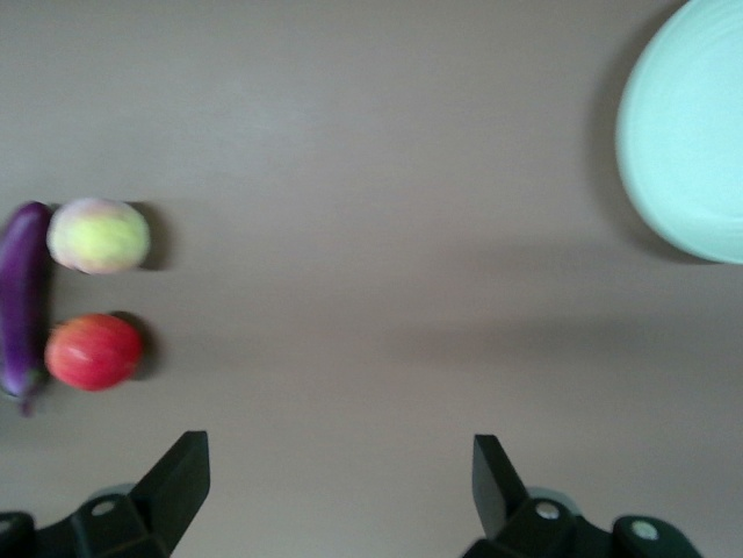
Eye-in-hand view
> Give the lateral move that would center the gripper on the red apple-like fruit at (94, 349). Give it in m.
I'd say 0.254 metres to the left.
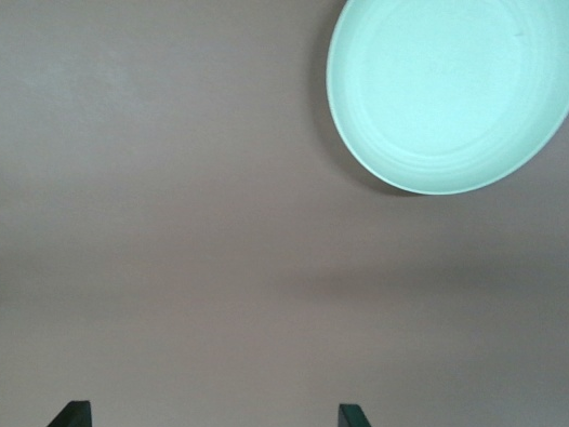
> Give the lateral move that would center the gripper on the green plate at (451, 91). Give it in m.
I'd say 0.214 metres to the right.
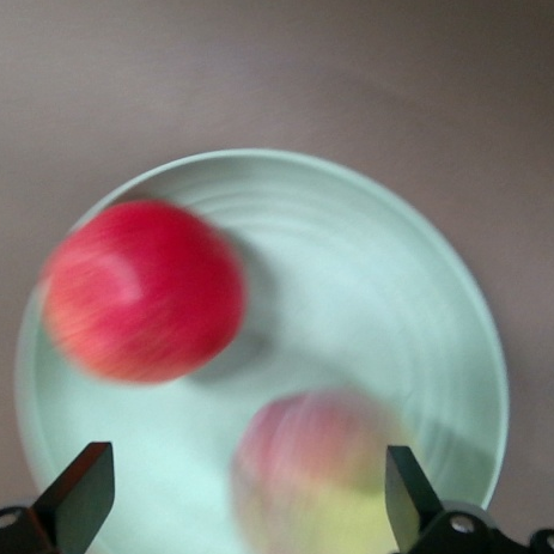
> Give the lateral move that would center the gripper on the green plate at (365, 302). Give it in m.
I'd say 0.050 metres to the right.
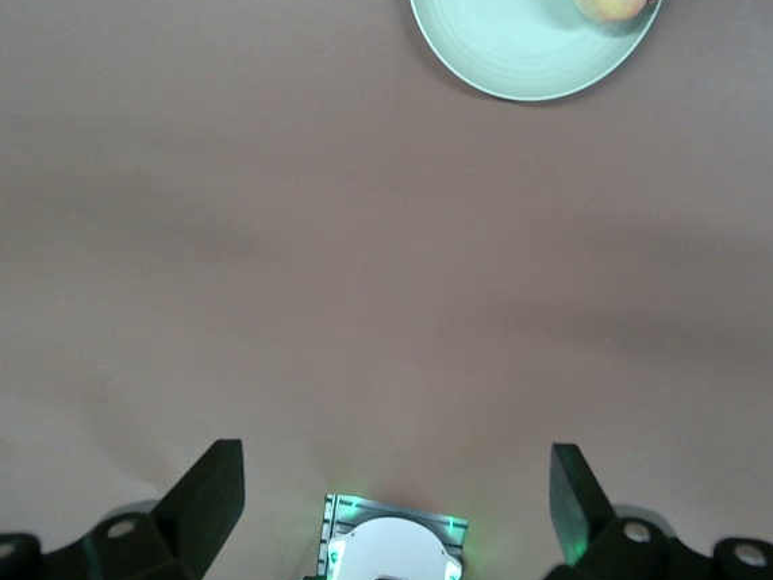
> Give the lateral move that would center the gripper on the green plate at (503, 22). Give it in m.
I'd say 0.077 metres to the right.
